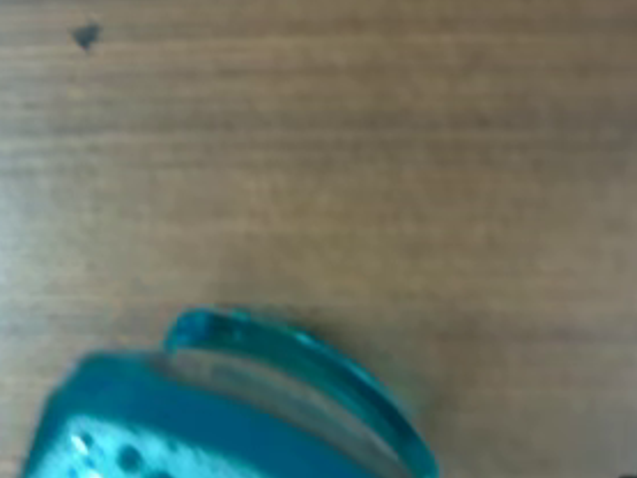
Q: Give the depth of point (97, 198) relative to the camera. [mm]
A: Around 222 millimeters.
Q: From this vantage point, how far off is point (401, 56)? [mm]
A: The camera is 224 millimeters from point (401, 56).
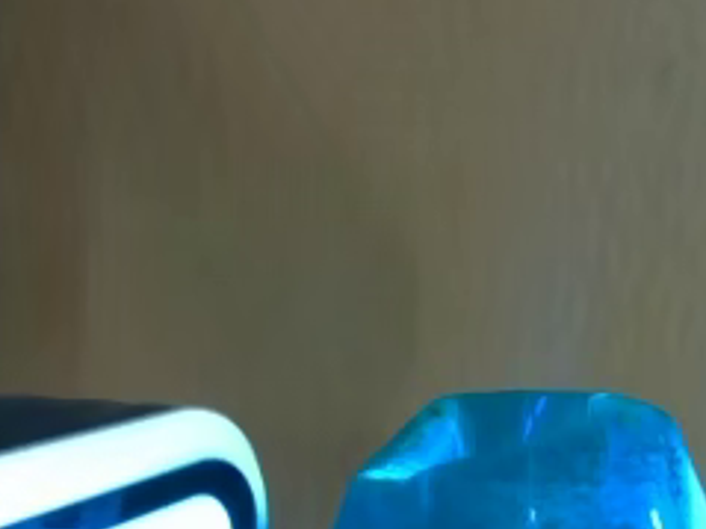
Q: Give the depth of point (267, 101) relative to the camera. [mm]
A: Around 233 millimeters.
Q: From this vantage point, how far off is point (181, 415)? [mm]
A: The camera is 165 millimeters from point (181, 415).
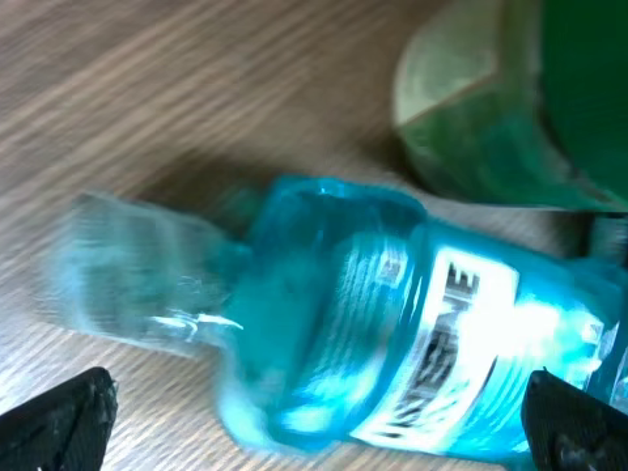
Q: Give the depth of point (542, 183) relative to the camera. [mm]
A: Around 93 millimeters.
Q: From this vantage point, how far off is point (476, 374)? [mm]
A: The camera is 105 millimeters from point (476, 374).
